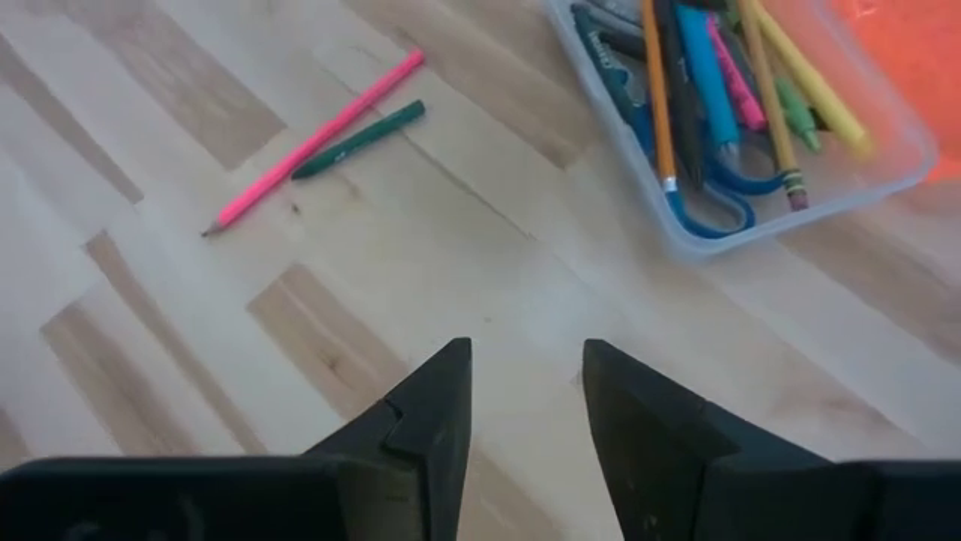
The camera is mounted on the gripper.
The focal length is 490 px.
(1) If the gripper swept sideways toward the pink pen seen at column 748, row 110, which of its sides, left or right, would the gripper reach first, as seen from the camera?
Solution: left
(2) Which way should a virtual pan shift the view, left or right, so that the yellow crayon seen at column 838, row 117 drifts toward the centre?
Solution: right
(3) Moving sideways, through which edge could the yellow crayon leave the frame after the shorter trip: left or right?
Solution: right
